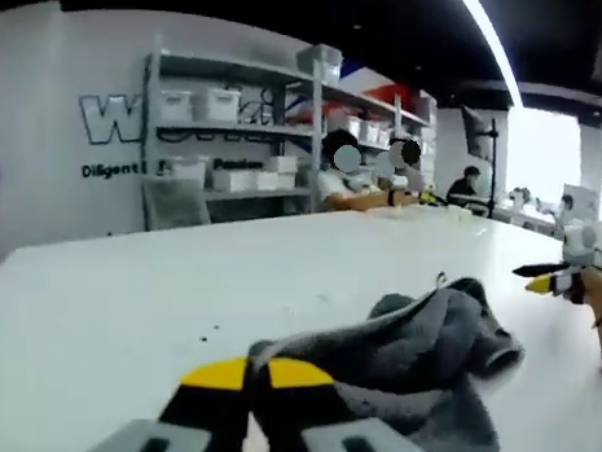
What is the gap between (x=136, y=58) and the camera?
69.29 inches

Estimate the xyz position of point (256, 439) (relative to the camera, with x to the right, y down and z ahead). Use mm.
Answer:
(-33, 196, 190)

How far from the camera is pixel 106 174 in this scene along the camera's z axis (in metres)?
1.87

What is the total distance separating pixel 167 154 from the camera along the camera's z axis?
7.185 ft

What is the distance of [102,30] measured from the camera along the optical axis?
143.7 cm

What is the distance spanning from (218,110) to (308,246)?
147.6 centimetres

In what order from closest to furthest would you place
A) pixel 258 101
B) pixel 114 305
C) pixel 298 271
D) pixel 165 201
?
pixel 114 305 < pixel 298 271 < pixel 165 201 < pixel 258 101

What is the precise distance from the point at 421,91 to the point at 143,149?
17.020 ft

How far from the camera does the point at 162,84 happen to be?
1970 millimetres

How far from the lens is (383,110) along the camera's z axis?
353.7cm

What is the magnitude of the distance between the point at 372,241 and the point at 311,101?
2.61 m

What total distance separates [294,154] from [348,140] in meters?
1.39

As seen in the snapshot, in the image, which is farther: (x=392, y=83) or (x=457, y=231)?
(x=392, y=83)

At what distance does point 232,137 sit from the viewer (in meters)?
2.58

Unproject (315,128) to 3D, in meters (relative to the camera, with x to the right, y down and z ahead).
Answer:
(0.148, -0.904, 2.431)

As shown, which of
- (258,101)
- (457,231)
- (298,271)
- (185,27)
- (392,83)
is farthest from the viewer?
(392,83)

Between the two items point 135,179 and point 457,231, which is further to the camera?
point 135,179

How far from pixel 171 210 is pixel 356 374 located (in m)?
1.36

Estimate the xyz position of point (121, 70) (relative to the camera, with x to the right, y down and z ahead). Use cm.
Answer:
(-151.6, -139.3, 169.9)

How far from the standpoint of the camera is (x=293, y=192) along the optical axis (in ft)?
7.77

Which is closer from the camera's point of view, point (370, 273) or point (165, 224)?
point (370, 273)

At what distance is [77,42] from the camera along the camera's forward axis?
1.31 metres

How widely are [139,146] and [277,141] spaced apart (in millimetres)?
1495
